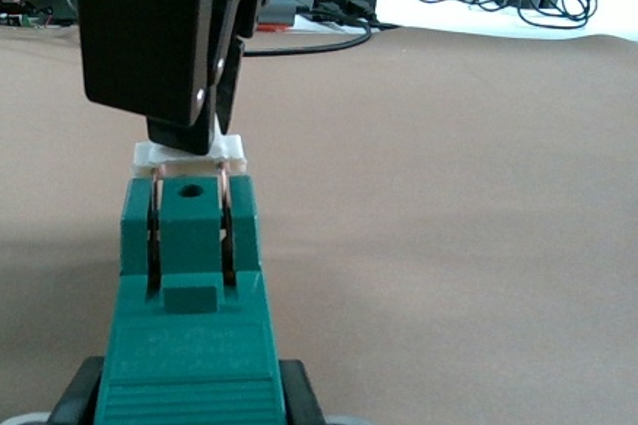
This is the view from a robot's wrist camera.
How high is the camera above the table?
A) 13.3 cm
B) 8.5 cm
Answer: A)
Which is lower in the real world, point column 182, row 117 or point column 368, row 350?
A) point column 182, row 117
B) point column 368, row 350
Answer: B)
